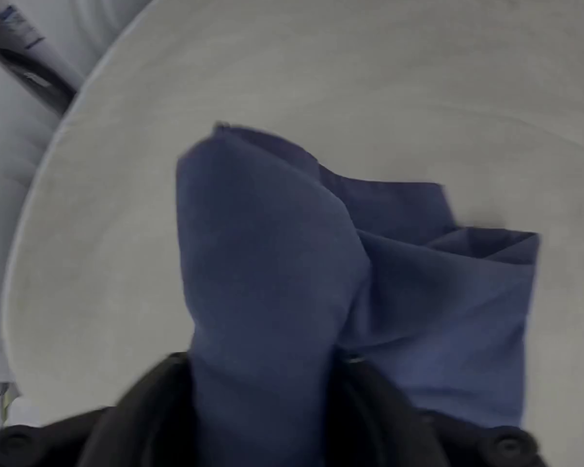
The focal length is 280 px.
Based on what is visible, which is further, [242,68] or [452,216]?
[242,68]

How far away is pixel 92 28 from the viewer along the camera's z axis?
1.251ft

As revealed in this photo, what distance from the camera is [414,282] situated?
0.151 meters

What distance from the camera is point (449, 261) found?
14.8 centimetres

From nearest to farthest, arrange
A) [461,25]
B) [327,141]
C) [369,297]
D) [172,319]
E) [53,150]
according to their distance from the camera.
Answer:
[369,297], [172,319], [327,141], [461,25], [53,150]

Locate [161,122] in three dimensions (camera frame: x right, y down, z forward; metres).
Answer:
(-0.127, -0.110, 0.237)

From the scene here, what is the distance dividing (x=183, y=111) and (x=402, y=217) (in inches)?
8.47

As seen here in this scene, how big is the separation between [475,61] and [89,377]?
18.61 inches

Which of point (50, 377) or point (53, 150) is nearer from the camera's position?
point (50, 377)

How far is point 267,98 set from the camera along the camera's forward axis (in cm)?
22.4

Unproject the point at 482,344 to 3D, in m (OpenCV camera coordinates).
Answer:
(0.114, 0.065, 0.132)

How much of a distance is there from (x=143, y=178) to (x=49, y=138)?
385 millimetres

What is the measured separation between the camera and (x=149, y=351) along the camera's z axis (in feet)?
0.578

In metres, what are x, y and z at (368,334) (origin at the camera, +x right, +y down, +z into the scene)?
(0.045, 0.057, 0.149)

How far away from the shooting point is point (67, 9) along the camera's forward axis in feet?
0.977

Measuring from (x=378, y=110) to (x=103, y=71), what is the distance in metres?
0.380

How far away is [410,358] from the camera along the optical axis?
5.29 inches

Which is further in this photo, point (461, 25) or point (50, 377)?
point (461, 25)

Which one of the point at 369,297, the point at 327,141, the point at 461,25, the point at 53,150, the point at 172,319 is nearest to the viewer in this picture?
the point at 369,297

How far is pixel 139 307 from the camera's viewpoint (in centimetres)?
18.8

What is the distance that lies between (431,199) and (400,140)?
0.052 metres

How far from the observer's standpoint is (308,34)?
244mm

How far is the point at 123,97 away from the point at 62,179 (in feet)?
0.408
